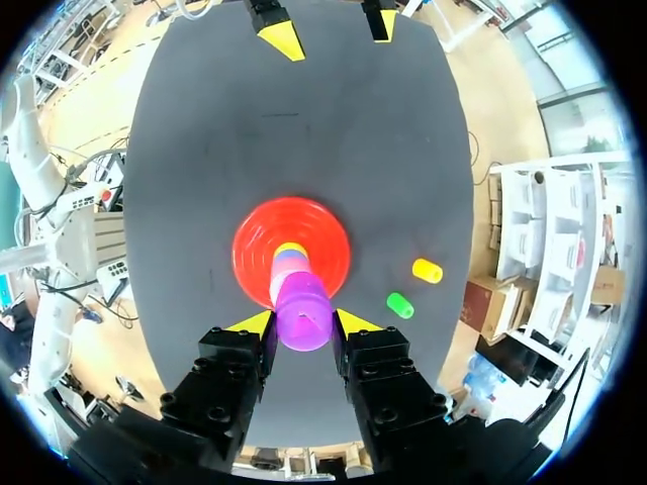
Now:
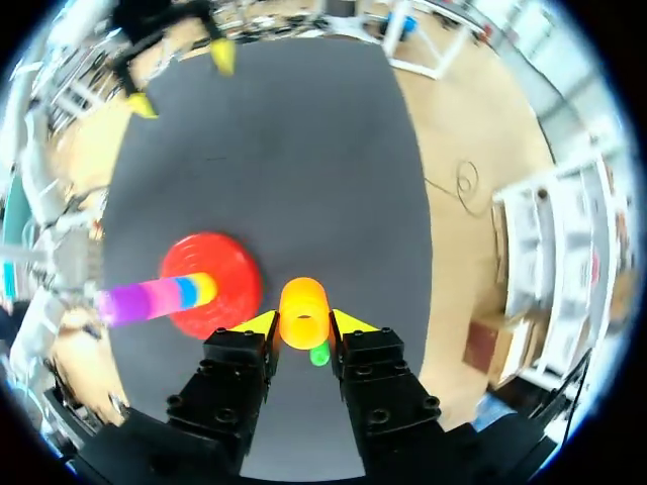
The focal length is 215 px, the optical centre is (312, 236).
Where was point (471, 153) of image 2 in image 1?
[473, 125]
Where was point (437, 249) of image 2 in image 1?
hidden
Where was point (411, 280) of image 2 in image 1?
[463, 243]
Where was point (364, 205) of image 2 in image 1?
[434, 177]
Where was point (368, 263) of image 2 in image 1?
[436, 227]
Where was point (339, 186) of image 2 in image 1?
[416, 158]
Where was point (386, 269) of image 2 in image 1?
[447, 233]
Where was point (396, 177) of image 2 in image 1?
[455, 156]
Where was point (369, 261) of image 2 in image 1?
[437, 226]
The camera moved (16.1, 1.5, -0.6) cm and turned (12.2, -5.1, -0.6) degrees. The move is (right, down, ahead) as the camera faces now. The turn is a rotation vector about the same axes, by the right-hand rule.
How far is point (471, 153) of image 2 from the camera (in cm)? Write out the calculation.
Match in image 1: (473, 125)
Lens distortion: too large to triangulate
Estimated depth ≈ 106.4 cm
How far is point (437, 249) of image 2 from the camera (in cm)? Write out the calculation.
Match in image 1: hidden, so can't triangulate
Estimated depth ≈ 102.3 cm
